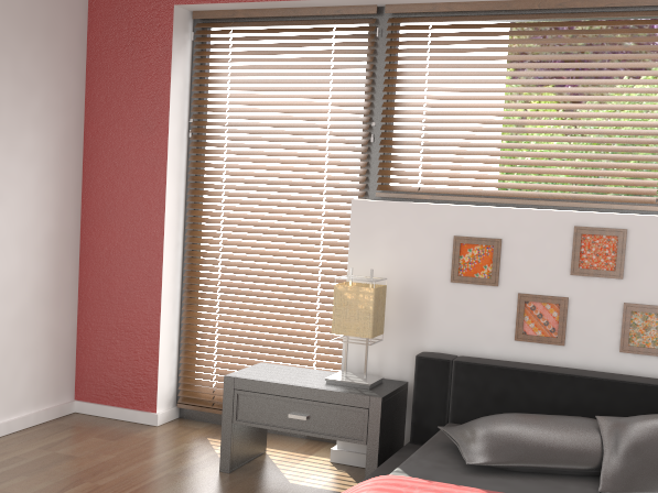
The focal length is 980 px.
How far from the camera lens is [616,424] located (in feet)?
11.4

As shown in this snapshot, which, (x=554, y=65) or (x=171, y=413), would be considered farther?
(x=171, y=413)

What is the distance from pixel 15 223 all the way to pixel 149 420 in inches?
47.5

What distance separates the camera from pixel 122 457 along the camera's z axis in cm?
428

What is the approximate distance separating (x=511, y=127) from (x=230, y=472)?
1.98m

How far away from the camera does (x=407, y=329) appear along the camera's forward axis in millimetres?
4330

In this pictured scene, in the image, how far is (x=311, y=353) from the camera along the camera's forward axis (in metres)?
4.80

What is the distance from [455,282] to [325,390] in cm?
74

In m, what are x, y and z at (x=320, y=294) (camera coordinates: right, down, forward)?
(-0.04, 0.23, 4.75)

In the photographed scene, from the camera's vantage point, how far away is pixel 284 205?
4.80 metres

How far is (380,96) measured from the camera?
4.66m

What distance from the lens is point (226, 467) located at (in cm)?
416

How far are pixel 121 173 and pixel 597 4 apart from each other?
235 centimetres

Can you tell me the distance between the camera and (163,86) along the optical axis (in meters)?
4.80

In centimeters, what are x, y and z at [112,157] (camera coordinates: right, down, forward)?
(-110, -45, 492)

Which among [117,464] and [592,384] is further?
[117,464]

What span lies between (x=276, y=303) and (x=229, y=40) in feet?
4.42

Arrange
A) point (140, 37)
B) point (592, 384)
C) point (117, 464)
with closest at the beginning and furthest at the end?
1. point (592, 384)
2. point (117, 464)
3. point (140, 37)

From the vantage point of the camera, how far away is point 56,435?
15.0ft

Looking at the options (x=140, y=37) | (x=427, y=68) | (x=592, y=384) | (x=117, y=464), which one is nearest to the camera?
(x=592, y=384)

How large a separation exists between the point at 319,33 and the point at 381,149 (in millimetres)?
663

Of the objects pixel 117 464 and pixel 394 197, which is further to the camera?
pixel 394 197

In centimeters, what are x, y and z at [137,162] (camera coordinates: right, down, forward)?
(-96, -43, 487)
